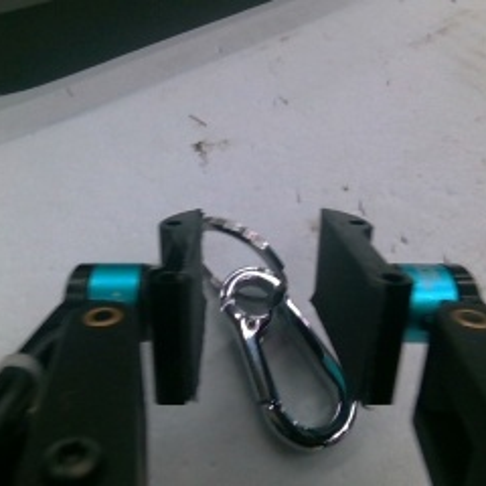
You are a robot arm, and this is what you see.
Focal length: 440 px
The physical length of the metal clip at pixel (310, 438) comes to roughly 4.9 cm.
The true width of the metal clip at pixel (310, 438) is 2.1 cm.
The metal clip at pixel (310, 438) sits 10.4 cm from the camera.
